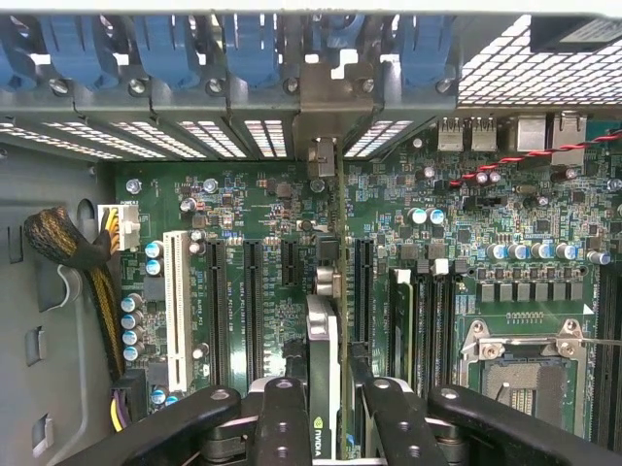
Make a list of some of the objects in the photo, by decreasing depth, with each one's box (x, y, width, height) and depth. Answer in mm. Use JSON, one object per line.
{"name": "black PCIe slot", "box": [591, 264, 31, 188], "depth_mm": 227}
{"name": "green motherboard", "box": [116, 130, 506, 308], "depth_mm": 219}
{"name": "silver capacitor", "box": [587, 250, 24, 15], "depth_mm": 216}
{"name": "black PCIe slot", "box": [206, 240, 24, 144], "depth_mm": 211}
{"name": "silver capacitor", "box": [555, 243, 22, 17], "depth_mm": 211}
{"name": "silver capacitor", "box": [486, 244, 20, 16], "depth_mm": 211}
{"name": "silver capacitor", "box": [507, 245, 21, 15], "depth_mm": 210}
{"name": "black PCIe slot", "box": [243, 240, 20, 145], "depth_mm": 210}
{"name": "black PCIe slot", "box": [281, 240, 17, 46], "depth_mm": 209}
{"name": "black PCIe slot", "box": [355, 239, 19, 106], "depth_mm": 208}
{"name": "silver capacitor", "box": [121, 311, 22, 19], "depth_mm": 207}
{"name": "silver capacitor", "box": [189, 242, 17, 13], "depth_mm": 201}
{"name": "white PCI slot", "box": [163, 231, 29, 161], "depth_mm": 200}
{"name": "white power connector", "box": [97, 204, 43, 47], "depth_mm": 194}
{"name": "black cable bundle", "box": [24, 207, 100, 174], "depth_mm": 142}
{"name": "blue plastic clip", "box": [396, 16, 57, 71], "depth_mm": 89}
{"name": "blue plastic clip", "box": [224, 14, 56, 73], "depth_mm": 89}
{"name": "blue plastic clip", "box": [134, 16, 67, 73], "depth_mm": 87}
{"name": "blue plastic clip", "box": [39, 16, 81, 75], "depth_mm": 86}

